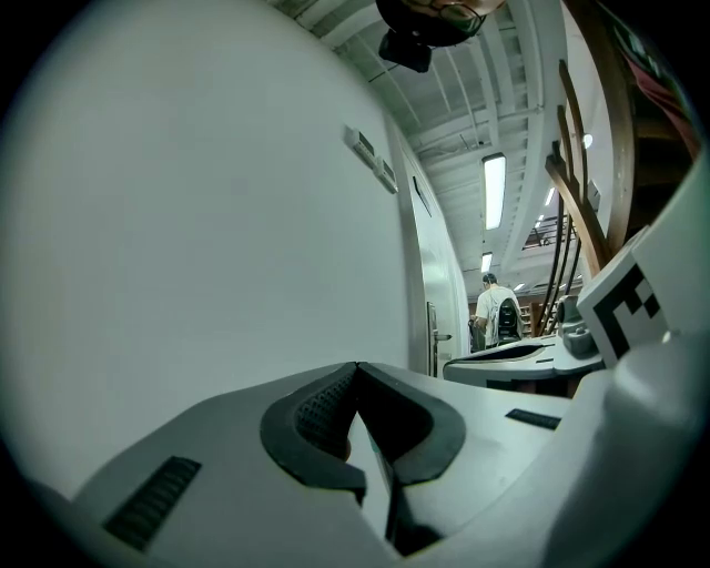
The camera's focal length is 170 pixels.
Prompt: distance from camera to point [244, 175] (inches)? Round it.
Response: 5 in.

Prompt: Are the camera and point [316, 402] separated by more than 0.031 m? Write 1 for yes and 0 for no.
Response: 1

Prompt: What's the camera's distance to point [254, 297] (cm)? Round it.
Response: 13 cm.

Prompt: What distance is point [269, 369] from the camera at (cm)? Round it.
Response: 13 cm.

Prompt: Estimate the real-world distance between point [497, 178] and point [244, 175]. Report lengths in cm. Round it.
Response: 210 cm.

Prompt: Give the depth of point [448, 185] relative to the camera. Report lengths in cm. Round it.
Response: 156 cm.

